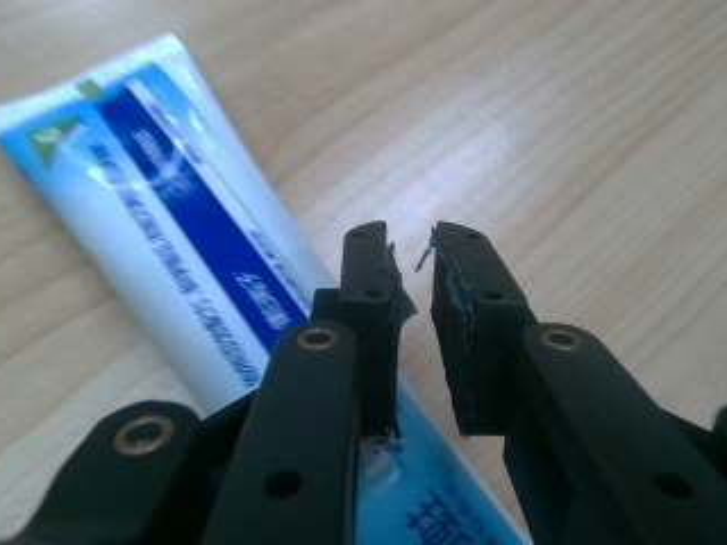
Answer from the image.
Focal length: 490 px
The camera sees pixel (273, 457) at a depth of 0.054 m.
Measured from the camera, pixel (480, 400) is 0.083 m away.
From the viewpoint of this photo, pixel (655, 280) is 0.144 m away.
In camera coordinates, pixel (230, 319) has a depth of 0.103 m.
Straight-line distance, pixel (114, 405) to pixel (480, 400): 0.093 m.
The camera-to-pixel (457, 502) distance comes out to 0.095 m.
